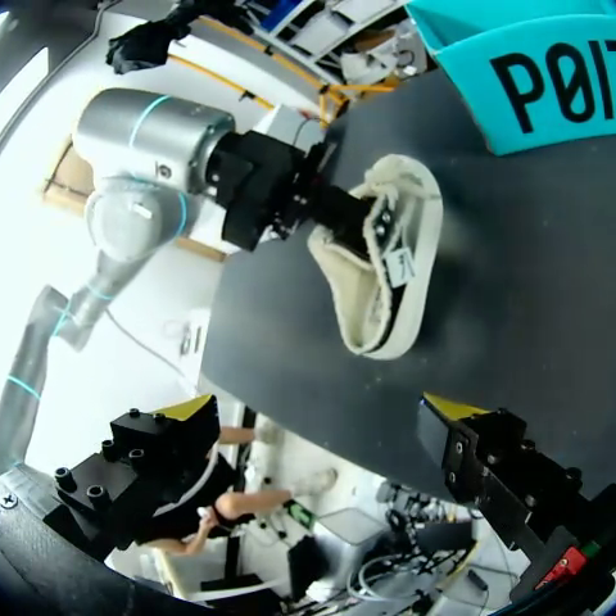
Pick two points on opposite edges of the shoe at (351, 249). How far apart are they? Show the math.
True span ≈ 13.8 cm
Edge pixels: (308, 240), (431, 266)
Span in pixels = √((431 − 308)² + (266 − 240)²) = 126 px
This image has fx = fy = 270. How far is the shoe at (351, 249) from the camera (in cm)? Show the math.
Distance = focal length × true span / span in pixels = 270 × 13.8 / 126 = 29.6 cm
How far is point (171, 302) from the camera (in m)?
1.456
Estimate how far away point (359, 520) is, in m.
0.803
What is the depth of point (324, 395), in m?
0.357
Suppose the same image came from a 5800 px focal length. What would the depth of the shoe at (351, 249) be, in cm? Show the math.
Distance = focal length × true span / span in pixels = 5800 × 13.8 / 126 = 635.2 cm
